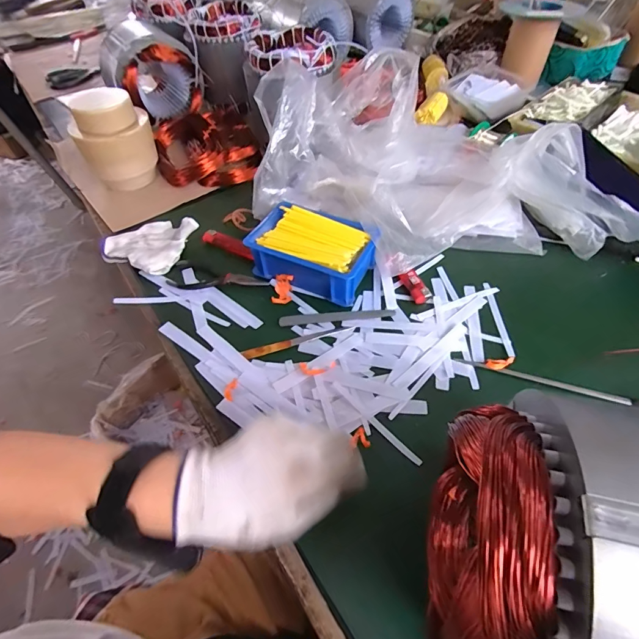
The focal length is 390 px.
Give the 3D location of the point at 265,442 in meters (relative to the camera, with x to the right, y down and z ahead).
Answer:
(-0.037, 0.084, 0.265)

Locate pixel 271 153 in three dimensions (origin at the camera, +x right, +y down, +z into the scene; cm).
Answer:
(-6.5, -22.6, 52.9)

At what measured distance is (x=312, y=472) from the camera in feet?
0.833

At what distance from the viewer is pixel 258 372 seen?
415 mm

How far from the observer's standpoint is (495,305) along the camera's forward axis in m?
0.462

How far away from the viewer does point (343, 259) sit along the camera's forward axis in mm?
445

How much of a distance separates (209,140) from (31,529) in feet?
1.979

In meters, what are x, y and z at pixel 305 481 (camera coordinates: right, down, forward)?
(-0.009, 0.104, 0.251)

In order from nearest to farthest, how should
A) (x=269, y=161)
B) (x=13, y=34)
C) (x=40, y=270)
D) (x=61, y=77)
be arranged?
(x=269, y=161)
(x=61, y=77)
(x=13, y=34)
(x=40, y=270)

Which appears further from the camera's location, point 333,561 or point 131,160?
point 131,160

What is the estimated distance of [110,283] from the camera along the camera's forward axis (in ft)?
5.635

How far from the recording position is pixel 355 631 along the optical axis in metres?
0.281

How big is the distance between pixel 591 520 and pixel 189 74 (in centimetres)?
89.3

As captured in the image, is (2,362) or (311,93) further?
(2,362)

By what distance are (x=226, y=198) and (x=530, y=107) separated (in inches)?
20.56

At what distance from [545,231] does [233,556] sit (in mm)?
607

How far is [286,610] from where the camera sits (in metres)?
0.479

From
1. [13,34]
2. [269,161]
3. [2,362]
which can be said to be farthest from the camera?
[2,362]

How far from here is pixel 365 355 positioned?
42.2 cm

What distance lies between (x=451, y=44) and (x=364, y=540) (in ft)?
3.405

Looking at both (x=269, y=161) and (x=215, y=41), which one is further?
(x=215, y=41)

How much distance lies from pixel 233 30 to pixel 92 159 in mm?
386

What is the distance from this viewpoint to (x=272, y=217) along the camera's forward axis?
505 millimetres
